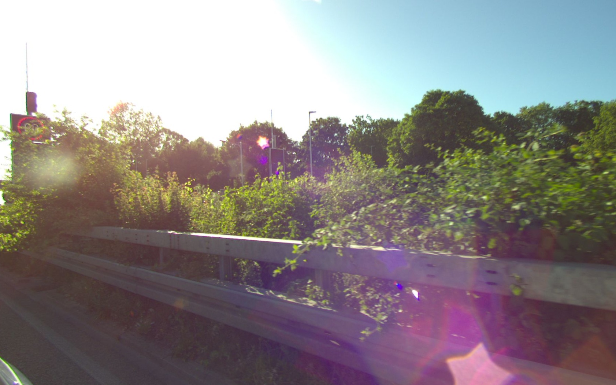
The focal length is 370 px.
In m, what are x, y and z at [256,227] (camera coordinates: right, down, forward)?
(-0.71, 0.47, 5.04)

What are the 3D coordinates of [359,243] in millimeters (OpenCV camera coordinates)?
(558, 541, 3966)

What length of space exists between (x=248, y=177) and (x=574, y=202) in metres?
70.1

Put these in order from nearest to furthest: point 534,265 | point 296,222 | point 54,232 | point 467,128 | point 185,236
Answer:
1. point 534,265
2. point 296,222
3. point 185,236
4. point 54,232
5. point 467,128

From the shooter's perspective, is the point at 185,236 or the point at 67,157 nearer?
the point at 185,236

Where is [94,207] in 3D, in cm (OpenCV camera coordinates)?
(-369, 25, 630)

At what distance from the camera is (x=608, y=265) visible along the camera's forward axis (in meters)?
1.71

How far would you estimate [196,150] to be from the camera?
257 feet

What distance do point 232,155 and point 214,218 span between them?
67.3m

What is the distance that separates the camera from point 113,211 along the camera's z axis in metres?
6.19

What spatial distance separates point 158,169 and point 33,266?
362cm

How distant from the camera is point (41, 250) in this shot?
672 cm

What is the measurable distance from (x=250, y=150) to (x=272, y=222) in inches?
2707

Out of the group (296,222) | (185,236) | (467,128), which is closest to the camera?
(296,222)

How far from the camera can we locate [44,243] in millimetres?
6852

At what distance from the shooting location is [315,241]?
14.3ft

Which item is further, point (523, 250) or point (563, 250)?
point (523, 250)

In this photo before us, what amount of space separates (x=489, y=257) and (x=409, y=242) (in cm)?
73

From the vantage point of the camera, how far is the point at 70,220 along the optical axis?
258 inches

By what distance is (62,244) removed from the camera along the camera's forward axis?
6.26 metres

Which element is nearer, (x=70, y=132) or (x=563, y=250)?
(x=563, y=250)

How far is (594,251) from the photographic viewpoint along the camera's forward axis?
5.83ft

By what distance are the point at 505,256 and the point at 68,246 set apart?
7.05 m
